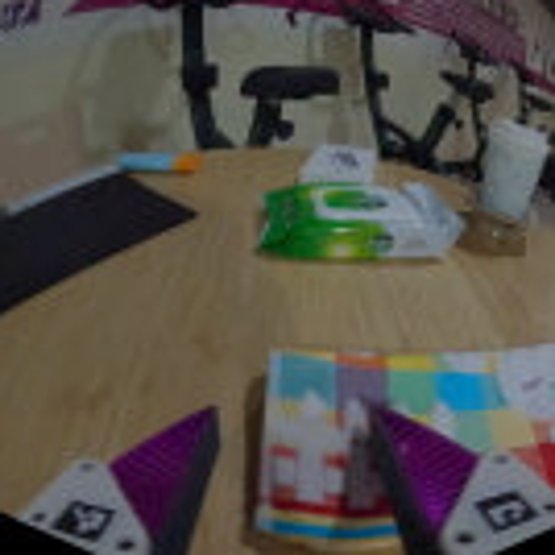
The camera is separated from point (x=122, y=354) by 24cm.
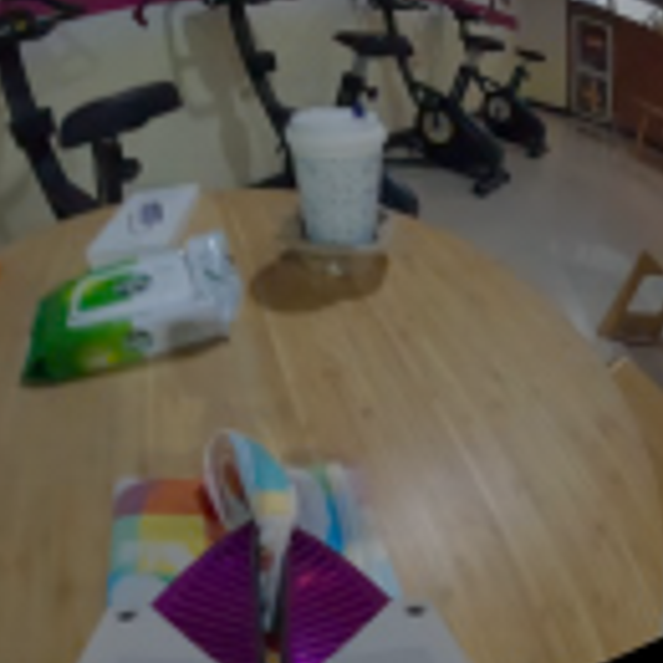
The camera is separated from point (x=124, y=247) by 46cm.
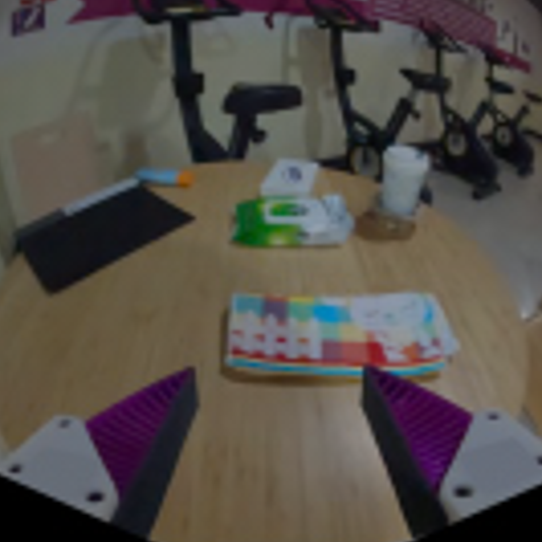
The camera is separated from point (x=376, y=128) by 205cm.
